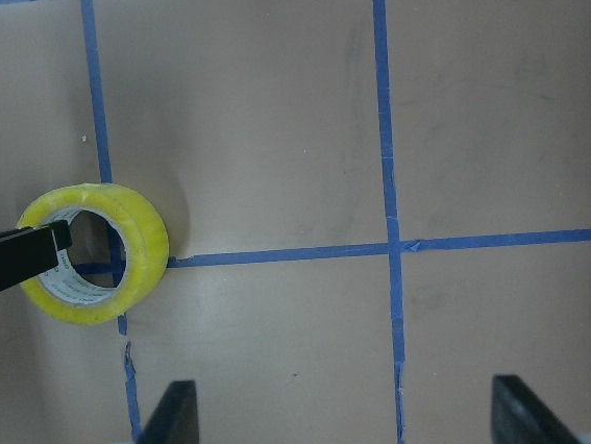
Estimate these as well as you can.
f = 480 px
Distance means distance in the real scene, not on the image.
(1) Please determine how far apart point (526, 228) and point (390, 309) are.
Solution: About 13.2cm, straight-line.
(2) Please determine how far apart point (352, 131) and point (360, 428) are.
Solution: About 26.3cm, straight-line.
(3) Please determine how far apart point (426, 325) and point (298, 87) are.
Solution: About 23.0cm, straight-line.
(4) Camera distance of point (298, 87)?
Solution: 39.8cm.
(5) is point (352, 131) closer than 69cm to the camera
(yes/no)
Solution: yes
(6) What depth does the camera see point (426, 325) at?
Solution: About 41.8cm from the camera.
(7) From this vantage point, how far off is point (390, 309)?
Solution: I'd say 41.9cm.
